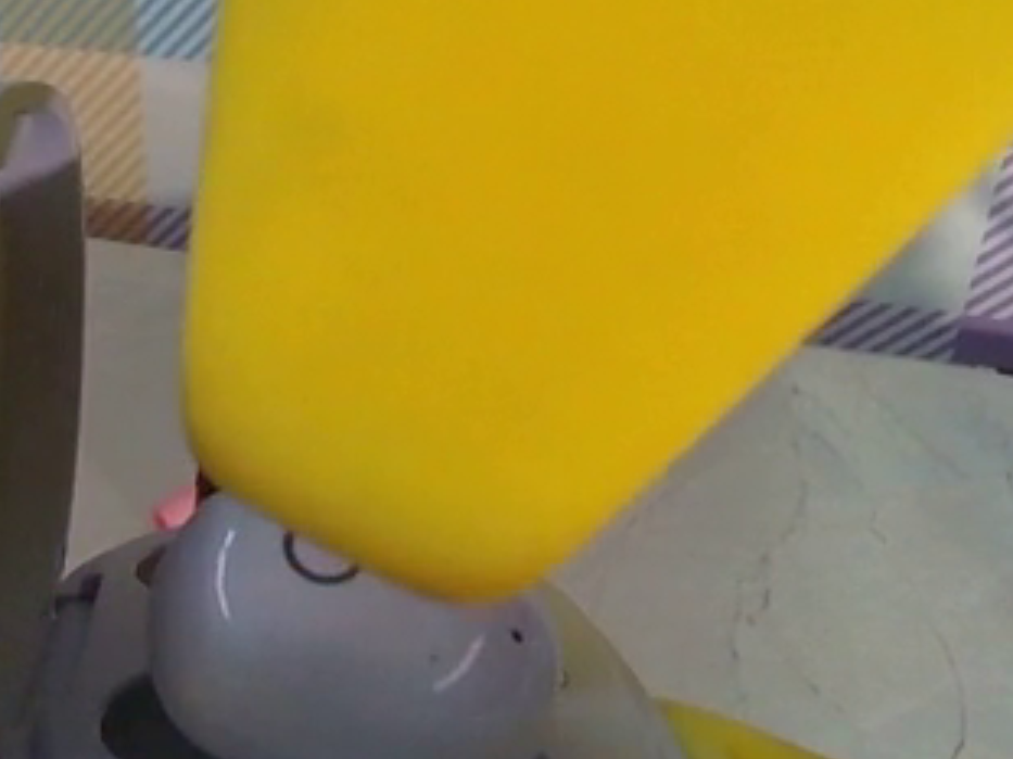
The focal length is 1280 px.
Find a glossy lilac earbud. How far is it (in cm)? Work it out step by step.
Position in the image: (350, 656)
Edge pixels: (151, 616), (544, 735)
Apparent span = √((544 − 151)² + (735 − 616)²) = 411 px
True span ≈ 2.1 cm
Depth = focal length × true span / apparent span = 1280 × 2.1 / 411 = 6.5 cm
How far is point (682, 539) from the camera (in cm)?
45.7
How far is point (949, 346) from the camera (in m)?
0.640
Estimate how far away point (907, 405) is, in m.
0.536
